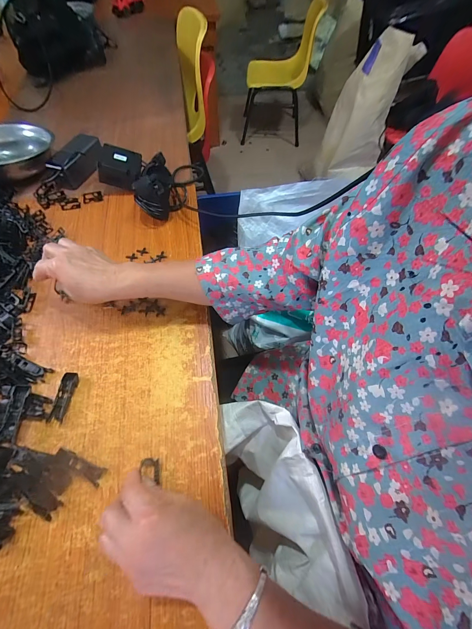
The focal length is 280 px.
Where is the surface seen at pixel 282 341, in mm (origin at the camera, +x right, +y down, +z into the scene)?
(120, 70, 726)

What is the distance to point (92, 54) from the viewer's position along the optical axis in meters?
1.032

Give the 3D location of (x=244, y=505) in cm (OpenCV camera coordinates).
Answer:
(1.6, 35.5, 51.7)

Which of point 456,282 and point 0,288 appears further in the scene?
point 0,288

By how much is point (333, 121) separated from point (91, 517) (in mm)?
1715

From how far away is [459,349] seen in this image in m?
0.194

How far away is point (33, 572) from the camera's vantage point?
0.970 ft

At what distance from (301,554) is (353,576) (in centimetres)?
9.7

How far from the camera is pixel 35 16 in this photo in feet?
2.837

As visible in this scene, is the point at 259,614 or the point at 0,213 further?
the point at 0,213

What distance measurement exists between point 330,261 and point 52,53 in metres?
1.398

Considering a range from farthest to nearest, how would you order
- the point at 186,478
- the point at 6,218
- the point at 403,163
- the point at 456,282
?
the point at 6,218
the point at 186,478
the point at 403,163
the point at 456,282

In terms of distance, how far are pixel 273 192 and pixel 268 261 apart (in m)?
0.347

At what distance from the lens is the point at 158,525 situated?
0.815 feet

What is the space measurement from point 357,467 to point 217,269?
277 millimetres

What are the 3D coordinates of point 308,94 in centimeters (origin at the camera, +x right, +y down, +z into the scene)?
(57.3, -175.4, 221.5)

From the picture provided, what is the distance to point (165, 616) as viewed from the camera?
27.8cm

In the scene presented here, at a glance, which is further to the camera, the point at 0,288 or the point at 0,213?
the point at 0,213

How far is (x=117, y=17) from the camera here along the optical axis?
1.349 m

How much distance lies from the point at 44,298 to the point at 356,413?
50.2cm

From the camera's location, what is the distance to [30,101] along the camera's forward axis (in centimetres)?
89.5

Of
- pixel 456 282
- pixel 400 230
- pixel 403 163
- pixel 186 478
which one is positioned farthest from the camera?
pixel 186 478

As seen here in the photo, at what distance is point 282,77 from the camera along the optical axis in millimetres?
1809
